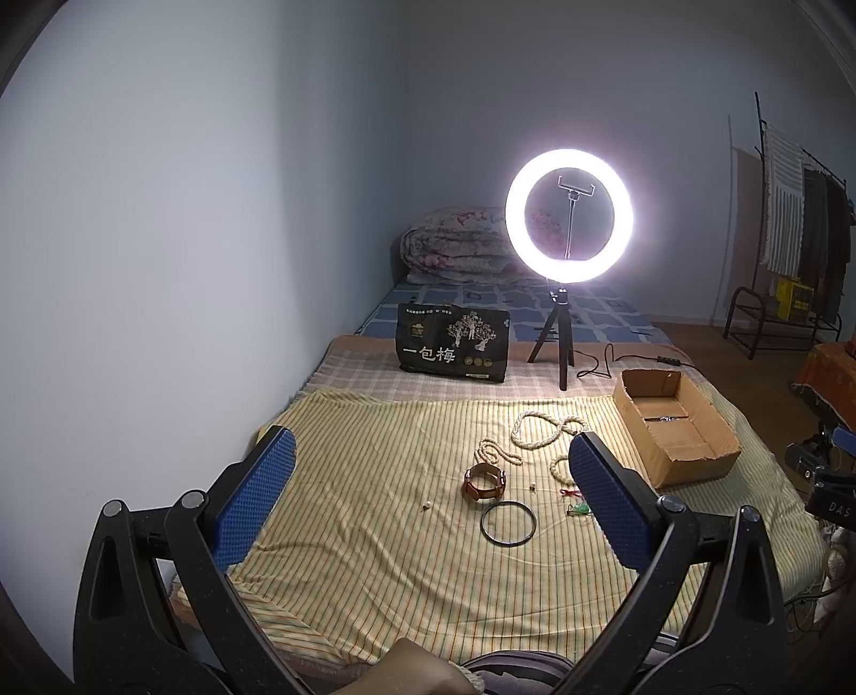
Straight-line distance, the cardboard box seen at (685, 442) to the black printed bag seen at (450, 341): 51.2 centimetres.
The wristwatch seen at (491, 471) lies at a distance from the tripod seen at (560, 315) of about 36.3 centimetres.
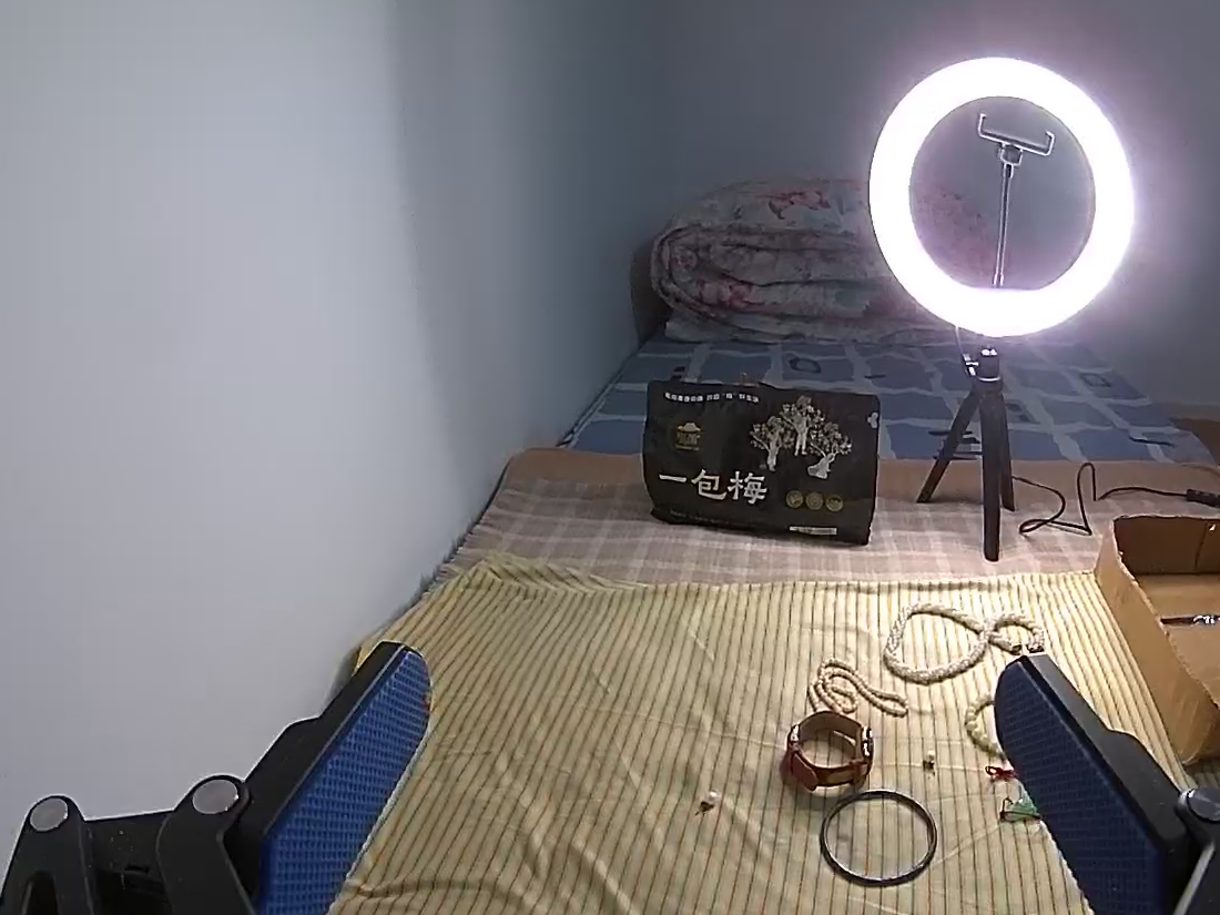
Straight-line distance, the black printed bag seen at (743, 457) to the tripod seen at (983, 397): 24.9 centimetres.
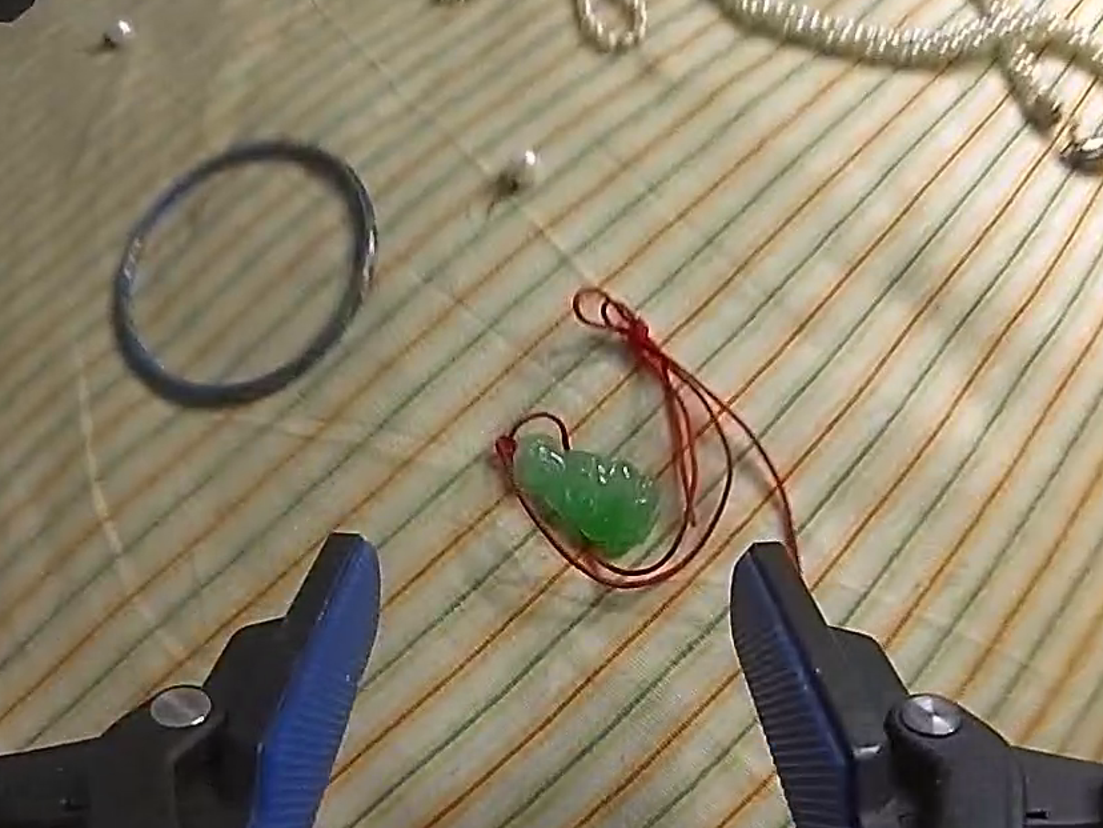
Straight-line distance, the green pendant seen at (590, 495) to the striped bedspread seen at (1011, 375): 9.8 centimetres.
